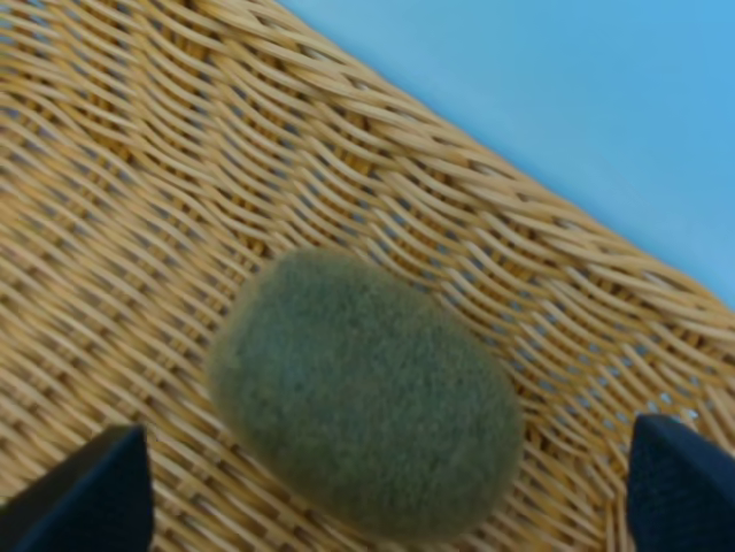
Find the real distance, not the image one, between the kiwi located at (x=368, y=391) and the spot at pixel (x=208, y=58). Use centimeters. 9.1
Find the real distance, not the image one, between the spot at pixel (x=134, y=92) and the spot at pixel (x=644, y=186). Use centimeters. 13.4
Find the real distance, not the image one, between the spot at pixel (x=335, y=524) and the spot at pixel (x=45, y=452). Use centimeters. 7.5
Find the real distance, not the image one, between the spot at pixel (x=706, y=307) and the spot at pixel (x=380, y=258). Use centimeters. 8.1
